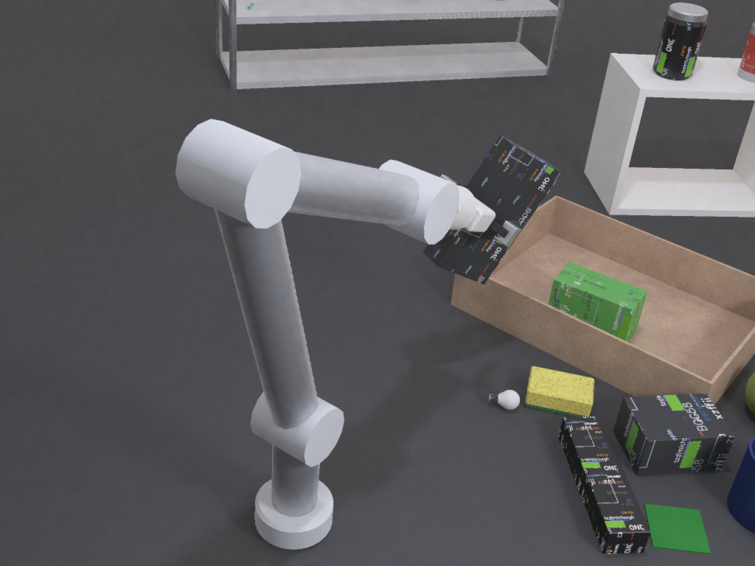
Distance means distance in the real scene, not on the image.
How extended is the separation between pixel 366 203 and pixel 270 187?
14.9cm

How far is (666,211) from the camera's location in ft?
5.685

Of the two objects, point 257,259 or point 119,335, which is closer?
point 257,259

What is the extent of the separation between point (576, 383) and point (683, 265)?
0.365 meters

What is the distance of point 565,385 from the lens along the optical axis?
1.261 meters

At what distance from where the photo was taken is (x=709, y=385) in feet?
3.997

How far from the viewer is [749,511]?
1102 millimetres

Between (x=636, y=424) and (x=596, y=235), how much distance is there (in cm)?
49.2

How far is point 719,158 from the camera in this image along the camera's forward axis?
1.959m

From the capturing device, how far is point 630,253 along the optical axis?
1.558 meters

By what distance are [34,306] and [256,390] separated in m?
0.371

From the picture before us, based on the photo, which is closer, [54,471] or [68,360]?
[54,471]

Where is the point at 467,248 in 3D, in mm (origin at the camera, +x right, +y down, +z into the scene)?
(113, -43, 1197)

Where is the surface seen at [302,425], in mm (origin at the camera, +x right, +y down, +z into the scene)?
(-75, 143, 947)

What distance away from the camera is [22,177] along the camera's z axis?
167.0cm

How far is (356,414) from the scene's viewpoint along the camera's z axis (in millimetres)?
1227

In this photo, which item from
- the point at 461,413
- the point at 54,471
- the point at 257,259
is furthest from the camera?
the point at 461,413
